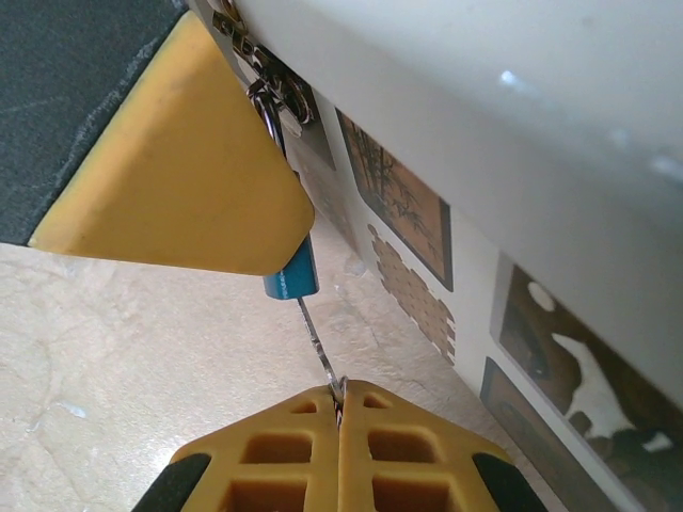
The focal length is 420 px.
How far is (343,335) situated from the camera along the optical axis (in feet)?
0.503

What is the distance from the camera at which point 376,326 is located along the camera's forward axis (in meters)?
0.151

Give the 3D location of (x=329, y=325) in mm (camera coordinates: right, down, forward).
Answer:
(-4, 27, 156)

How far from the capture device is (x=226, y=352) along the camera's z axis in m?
0.164

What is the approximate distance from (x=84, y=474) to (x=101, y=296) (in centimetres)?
7.4

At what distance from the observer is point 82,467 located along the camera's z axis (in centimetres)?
16.2

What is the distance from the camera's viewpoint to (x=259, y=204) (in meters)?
0.071

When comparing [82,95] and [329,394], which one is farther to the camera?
[329,394]

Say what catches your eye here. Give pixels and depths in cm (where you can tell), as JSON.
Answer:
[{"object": "key", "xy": [318, 344]}, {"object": "white box", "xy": [555, 128]}, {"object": "tiny blue padlock", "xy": [292, 280], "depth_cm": 8.4}]

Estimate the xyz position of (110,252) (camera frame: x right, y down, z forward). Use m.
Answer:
(-0.031, 0.000, 0.057)

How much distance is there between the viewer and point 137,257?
0.060 metres

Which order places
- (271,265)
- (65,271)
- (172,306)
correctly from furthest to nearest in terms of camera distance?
1. (65,271)
2. (172,306)
3. (271,265)

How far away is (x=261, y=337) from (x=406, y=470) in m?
0.109

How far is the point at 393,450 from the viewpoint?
7.4cm

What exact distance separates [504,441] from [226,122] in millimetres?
119

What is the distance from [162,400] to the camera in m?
0.163

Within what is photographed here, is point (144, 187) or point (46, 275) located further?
point (46, 275)

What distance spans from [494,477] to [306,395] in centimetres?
3.9
